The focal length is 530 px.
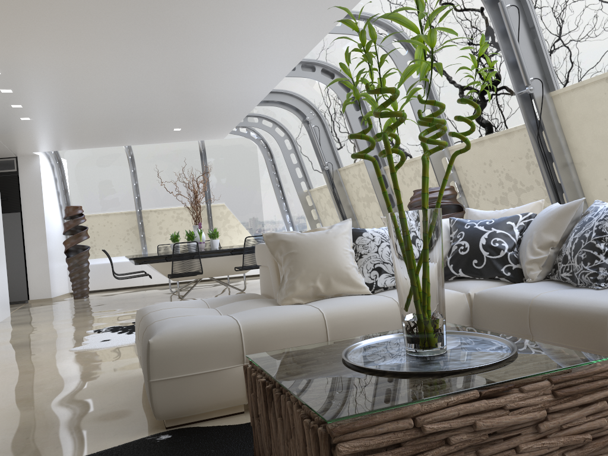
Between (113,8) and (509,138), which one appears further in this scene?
(509,138)

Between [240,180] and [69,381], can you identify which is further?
[240,180]

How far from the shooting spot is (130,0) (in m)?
4.29

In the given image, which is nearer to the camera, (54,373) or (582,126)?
(54,373)

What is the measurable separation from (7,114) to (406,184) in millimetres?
5604

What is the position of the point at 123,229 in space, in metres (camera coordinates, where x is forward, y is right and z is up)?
(11.86, -4.06, -0.03)

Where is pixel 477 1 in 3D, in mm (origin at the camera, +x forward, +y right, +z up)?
(4949, 1632, 2129)

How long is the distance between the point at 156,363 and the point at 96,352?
2.52m

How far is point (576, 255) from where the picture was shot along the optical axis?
279cm

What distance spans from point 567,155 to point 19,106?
6613 millimetres

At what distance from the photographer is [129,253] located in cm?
1202

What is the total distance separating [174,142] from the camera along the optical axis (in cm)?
1139

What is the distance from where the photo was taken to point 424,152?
1.86 m

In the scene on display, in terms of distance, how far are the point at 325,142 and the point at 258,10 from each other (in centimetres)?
431

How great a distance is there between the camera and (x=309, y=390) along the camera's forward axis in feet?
5.19

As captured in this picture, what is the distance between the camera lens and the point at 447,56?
566cm

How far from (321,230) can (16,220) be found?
9.00m

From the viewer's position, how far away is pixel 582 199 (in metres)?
2.96

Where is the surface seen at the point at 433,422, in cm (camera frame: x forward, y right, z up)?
(141, 35, -52)

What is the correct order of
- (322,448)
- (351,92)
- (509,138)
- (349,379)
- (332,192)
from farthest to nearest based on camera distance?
(332,192) → (509,138) → (351,92) → (349,379) → (322,448)

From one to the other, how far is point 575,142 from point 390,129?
11.0 ft

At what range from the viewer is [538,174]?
5.06 meters

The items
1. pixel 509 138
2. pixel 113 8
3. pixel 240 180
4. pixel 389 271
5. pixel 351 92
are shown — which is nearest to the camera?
pixel 351 92
